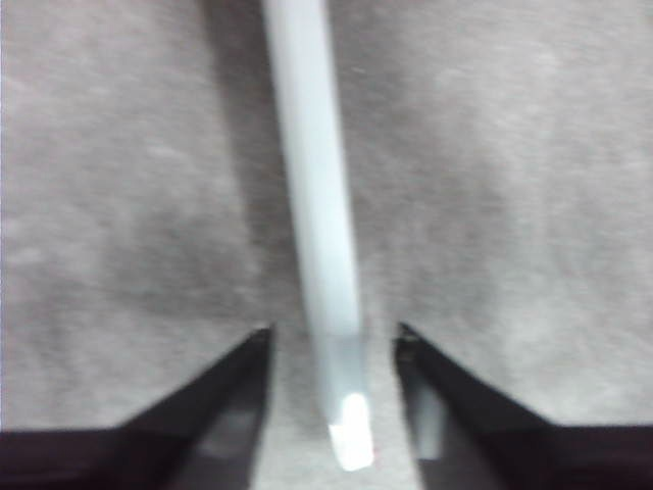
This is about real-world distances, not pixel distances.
distance from pixel (x=24, y=116) to pixel (x=549, y=182): 0.163 m
distance from pixel (x=293, y=383) to pixel (x=108, y=222): 0.076 m
distance from pixel (x=131, y=109) to pixel (x=179, y=181): 0.026 m
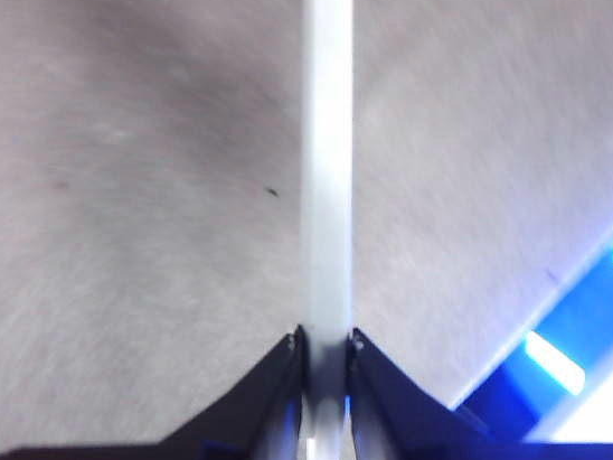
distance from pixel (x=378, y=242) to pixel (x=256, y=58): 0.124 m
distance from pixel (x=206, y=199) to pixel (x=62, y=385): 0.136 m
distance from pixel (x=428, y=217) to pixel (x=493, y=58): 0.092 m
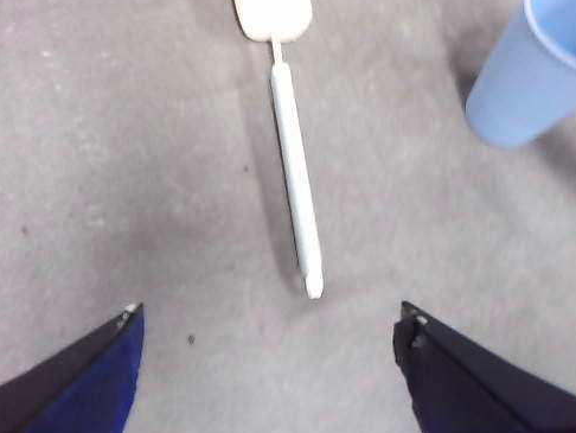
distance from pixel (x=249, y=279) to pixel (x=229, y=202): 0.055 m
distance from pixel (x=277, y=88) to pixel (x=32, y=278): 0.201 m
distance from pixel (x=16, y=199) to pixel (x=306, y=432): 0.229 m
